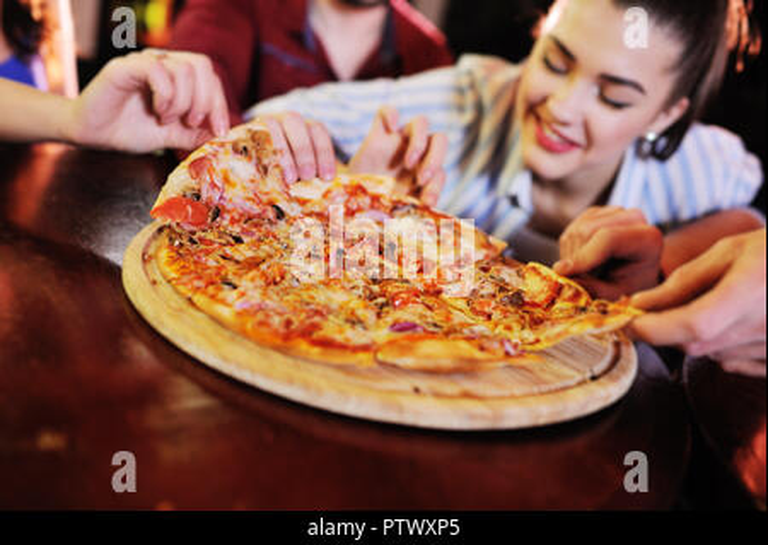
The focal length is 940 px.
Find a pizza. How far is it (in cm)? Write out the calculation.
Location: (352, 269)
Edge pixels: (154, 210), (625, 323)
Span in pixels = sqrt((625 - 154)**2 + (323 - 210)**2) = 484 px
Real span ~ 35.6 cm
Depth = focal length * real span / span in pixels = 940 * 35.6 / 484 = 69.1 cm
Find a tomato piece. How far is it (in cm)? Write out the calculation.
Location: (183, 212)
Edge pixels: (152, 209), (207, 214)
Span in pixels = sqrt((207 - 152)**2 + (214 - 209)**2) = 55 px
Real span ~ 4.0 cm
Depth = focal length * real span / span in pixels = 940 * 4.0 / 55 = 68.4 cm
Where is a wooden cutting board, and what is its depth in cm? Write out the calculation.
Location: (389, 388)
Edge pixels: (139, 311), (610, 404)
Span in pixels = sqrt((610 - 139)**2 + (404 - 311)**2) = 480 px
Real span ~ 28.8 cm
Depth = focal length * real span / span in pixels = 940 * 28.8 / 480 = 56.4 cm
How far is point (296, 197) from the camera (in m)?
0.793
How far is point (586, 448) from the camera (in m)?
0.552
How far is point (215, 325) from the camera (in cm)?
58.1
